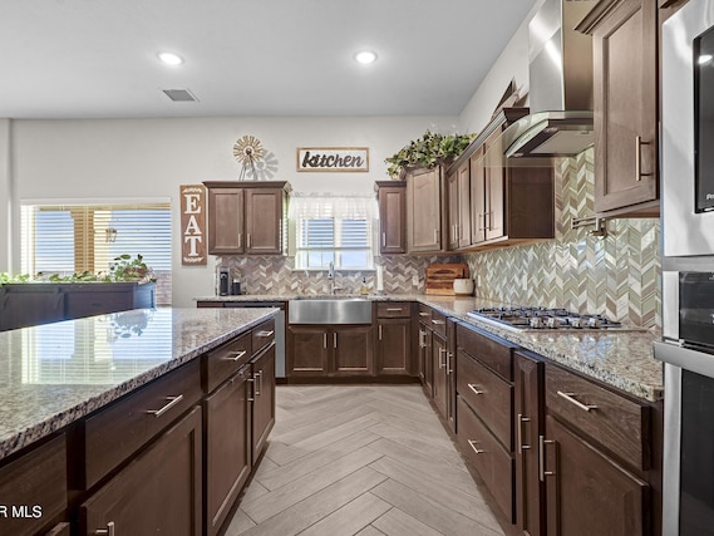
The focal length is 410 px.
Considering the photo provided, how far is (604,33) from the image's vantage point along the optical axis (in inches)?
59.8

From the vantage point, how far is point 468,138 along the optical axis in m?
3.86

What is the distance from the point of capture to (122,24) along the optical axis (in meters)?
3.11

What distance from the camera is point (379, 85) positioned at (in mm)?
4145

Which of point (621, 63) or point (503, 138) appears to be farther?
point (503, 138)

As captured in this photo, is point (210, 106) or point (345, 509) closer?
point (345, 509)

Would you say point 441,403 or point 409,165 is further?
point 409,165

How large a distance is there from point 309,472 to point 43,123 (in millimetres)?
5307

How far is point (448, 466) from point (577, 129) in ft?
6.42

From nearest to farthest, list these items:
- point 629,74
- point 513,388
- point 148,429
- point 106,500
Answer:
point 106,500
point 148,429
point 629,74
point 513,388

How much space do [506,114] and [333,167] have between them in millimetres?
2958

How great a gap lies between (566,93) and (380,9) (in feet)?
5.59

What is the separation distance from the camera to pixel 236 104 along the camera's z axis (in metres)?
4.60

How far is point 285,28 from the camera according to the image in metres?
3.16

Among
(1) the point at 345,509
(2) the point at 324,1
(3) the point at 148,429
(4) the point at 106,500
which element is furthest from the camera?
(2) the point at 324,1

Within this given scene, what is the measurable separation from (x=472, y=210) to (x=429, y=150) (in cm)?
115

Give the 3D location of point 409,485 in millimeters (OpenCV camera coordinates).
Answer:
(288, 1183, 2243)

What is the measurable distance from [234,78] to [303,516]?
12.3 ft

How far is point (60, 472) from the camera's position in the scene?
75 cm

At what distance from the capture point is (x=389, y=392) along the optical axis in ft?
13.0

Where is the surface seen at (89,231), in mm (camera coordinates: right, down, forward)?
(-3294, -449, 5066)

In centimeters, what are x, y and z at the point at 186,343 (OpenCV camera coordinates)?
(-60, 26, 144)

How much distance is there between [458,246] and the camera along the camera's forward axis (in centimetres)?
373
